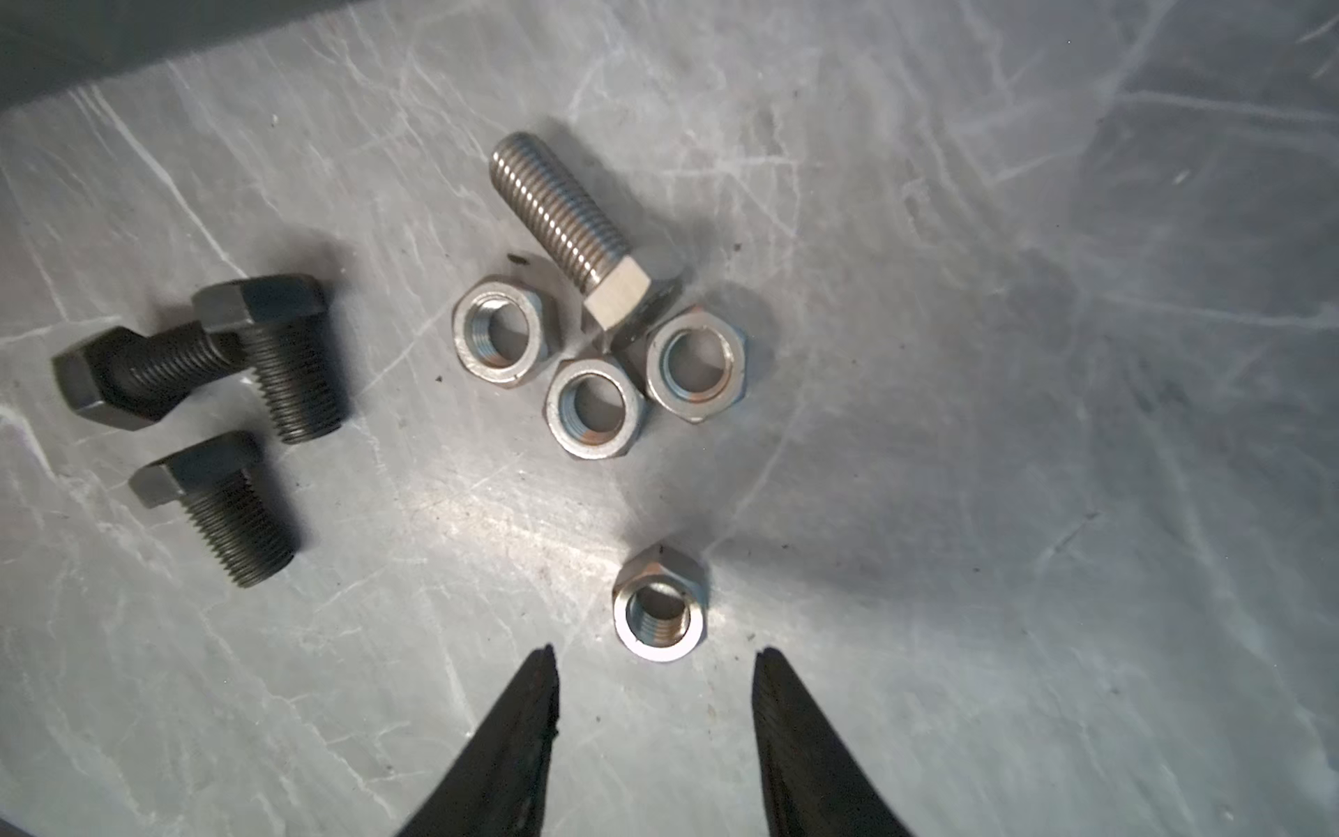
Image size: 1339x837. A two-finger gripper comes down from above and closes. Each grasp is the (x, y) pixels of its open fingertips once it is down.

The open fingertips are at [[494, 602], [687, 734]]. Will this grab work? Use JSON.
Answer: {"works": false, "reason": "misses"}

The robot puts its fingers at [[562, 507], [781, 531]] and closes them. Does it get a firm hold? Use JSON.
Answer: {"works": false, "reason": "slips"}

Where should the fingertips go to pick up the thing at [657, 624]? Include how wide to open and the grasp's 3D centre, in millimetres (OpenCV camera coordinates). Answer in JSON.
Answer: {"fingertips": [[581, 568], [752, 620]], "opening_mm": 48, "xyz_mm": [3, 48, 128]}

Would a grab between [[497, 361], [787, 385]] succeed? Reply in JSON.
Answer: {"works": false, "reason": "finger_hits_object"}

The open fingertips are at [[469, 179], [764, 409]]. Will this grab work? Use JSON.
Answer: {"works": true}

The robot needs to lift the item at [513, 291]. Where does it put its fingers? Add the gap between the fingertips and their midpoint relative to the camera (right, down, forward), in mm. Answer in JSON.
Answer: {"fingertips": [[509, 443], [682, 195]], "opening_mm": 73, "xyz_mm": [-16, -18, 117]}

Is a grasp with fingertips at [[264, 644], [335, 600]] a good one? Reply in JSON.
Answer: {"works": false, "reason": "misses"}

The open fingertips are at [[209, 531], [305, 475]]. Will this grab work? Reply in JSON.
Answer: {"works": true}

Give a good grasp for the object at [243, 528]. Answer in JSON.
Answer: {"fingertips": [[181, 534], [333, 490]]}

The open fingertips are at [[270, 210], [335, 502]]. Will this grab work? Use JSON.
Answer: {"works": true}

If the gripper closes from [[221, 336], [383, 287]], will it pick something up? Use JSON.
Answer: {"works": true}

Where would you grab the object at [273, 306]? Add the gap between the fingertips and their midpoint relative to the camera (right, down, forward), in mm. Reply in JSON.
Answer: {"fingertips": [[276, 239], [336, 478]], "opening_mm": 63, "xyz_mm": [-96, -11, 130]}

